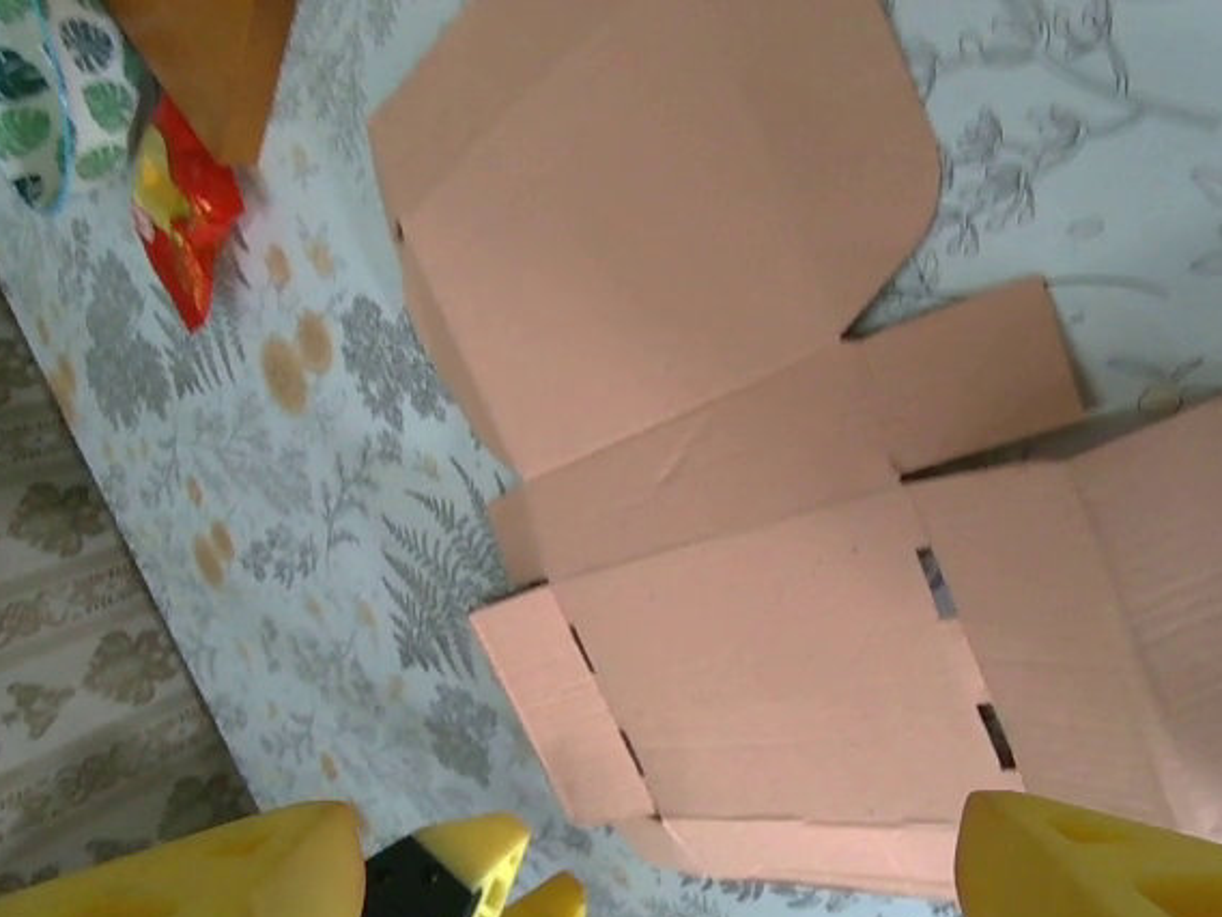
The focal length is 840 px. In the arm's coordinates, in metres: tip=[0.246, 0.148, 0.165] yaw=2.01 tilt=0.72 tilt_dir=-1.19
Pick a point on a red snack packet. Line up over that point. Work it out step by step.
Red snack packet: pixel (186, 199)
Spot straight below the gripper: (1040, 499)
Offset right in the picture ≈ -0.368 m
Offset up in the picture ≈ 0.059 m
Picture right, in the arm's axes = (cos(yaw), sin(yaw)) = (cos(2.01), sin(2.01)) = (-0.425, 0.905)
Picture up, in the arm's axes = (-sin(yaw), cos(yaw)) = (-0.905, -0.425)
Move = offset right · picture right + offset up · picture up = -0.368 · (-0.425, 0.905) + 0.059 · (-0.905, -0.425) = (0.103, -0.358) m
Goal = tip + move = (0.246, 0.148) + (0.103, -0.358) = (0.349, -0.210) m
Length of the move = √(0.103² + (-0.358)²) = 0.373 m
Already lined up (within 0.02 m)? 0.373 ≥ 0.02, so no
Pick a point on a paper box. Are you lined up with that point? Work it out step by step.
Paper box: pixel (650, 203)
Spot straight below the gripper: (1040, 499)
Offset right in the picture ≈ -0.128 m
Offset up in the picture ≈ 0.058 m
Picture right, in the arm's axes = (cos(yaw), sin(yaw)) = (cos(2.01), sin(2.01)) = (-0.425, 0.905)
Picture up, in the arm's axes = (-sin(yaw), cos(yaw)) = (-0.905, -0.425)
Move = offset right · picture right + offset up · picture up = -0.128 · (-0.425, 0.905) + 0.058 · (-0.905, -0.425) = (0.002, -0.140) m
Goal = tip + move = (0.246, 0.148) + (0.002, -0.140) = (0.248, 0.008) m
Length of the move = √(0.002² + (-0.140)²) = 0.140 m
Lined up (within 0.02 m)? 0.140 ≥ 0.02, so no
